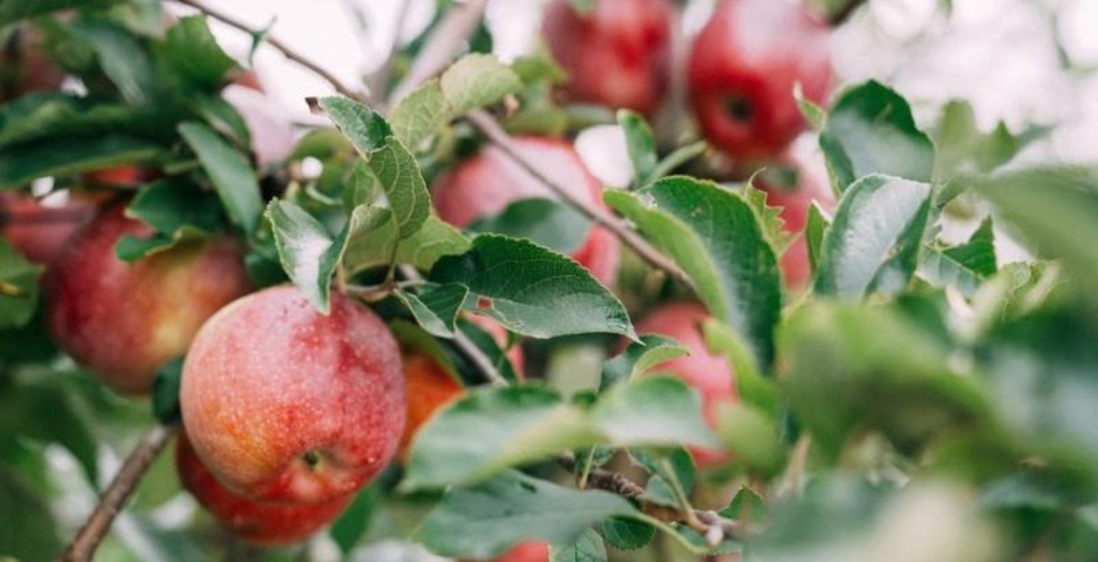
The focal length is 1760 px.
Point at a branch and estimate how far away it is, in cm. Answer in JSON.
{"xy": [578, 201], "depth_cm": 74.1}
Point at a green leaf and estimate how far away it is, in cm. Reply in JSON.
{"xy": [514, 514], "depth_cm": 50.5}
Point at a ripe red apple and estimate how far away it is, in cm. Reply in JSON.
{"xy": [293, 396], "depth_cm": 61.3}
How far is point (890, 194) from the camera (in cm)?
54.2
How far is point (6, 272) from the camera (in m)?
0.75
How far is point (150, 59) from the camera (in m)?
0.79
